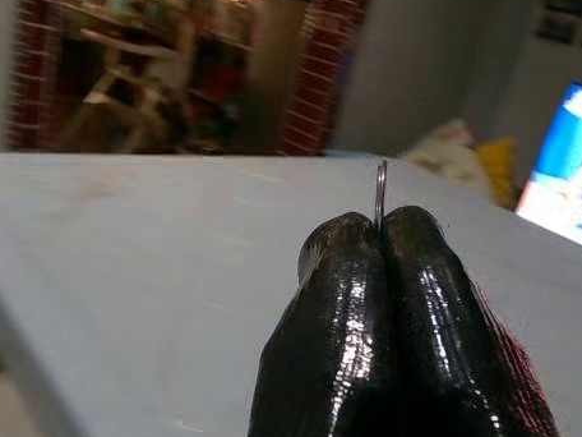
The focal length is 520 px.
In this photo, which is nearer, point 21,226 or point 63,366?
point 63,366

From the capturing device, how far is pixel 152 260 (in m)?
0.384

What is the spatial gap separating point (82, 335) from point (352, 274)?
254 mm

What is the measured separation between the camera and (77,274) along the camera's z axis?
0.344 m

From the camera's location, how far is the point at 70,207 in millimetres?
435

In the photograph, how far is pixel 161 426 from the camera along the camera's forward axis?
0.240 m

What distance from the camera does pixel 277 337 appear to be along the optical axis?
0.220 feet

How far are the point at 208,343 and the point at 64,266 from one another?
0.118 meters

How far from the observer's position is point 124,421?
0.781 feet

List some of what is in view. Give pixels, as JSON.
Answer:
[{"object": "keys", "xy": [382, 192]}]

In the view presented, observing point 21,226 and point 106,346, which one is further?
point 21,226

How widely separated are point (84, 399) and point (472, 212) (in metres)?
0.651

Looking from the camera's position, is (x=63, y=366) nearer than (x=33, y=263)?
Yes

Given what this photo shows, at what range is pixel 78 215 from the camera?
1.398 feet

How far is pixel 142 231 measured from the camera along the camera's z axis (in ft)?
1.386

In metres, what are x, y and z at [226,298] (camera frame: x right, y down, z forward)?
(-0.044, 0.054, 0.357)

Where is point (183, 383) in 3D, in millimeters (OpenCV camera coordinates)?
(-55, 84, 269)
